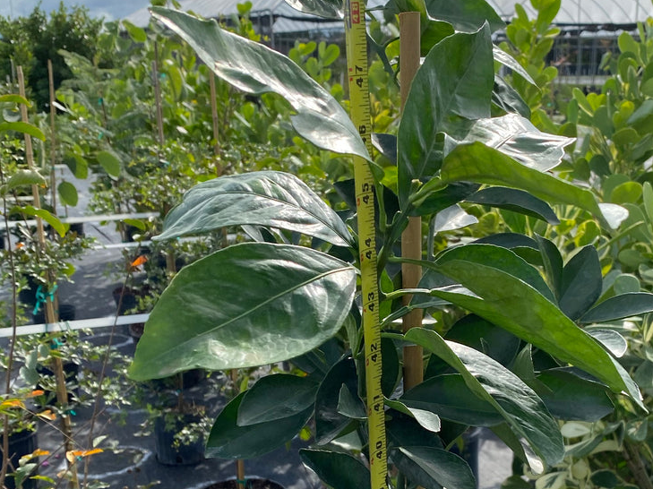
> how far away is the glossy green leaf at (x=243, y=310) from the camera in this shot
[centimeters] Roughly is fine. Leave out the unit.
55
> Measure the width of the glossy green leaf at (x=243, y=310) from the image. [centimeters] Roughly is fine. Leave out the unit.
7
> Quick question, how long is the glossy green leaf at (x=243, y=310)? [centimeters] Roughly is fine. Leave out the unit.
13
